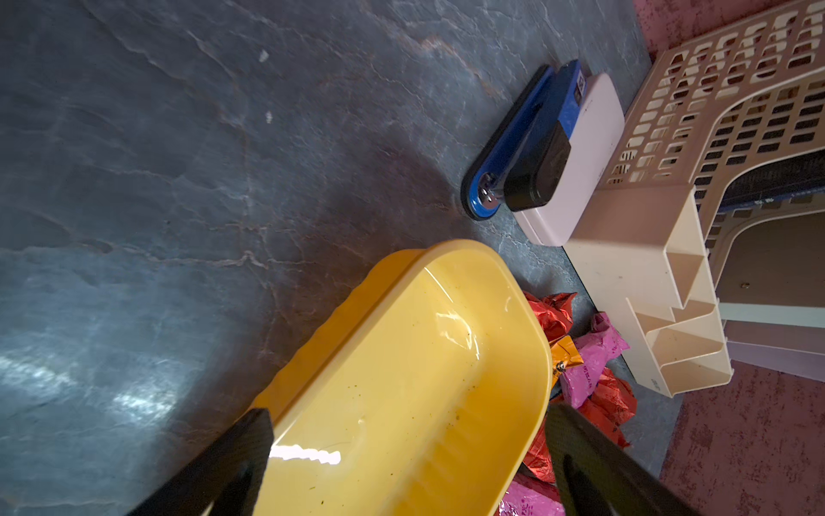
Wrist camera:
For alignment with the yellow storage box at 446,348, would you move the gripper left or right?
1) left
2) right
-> 2) right
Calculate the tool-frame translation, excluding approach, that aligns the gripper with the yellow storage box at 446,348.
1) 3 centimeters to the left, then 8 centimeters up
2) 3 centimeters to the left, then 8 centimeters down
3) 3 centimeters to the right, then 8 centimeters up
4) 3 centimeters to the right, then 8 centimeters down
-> 4) 3 centimeters to the right, then 8 centimeters down
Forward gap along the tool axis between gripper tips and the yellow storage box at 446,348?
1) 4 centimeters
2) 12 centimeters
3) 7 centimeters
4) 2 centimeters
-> 2) 12 centimeters
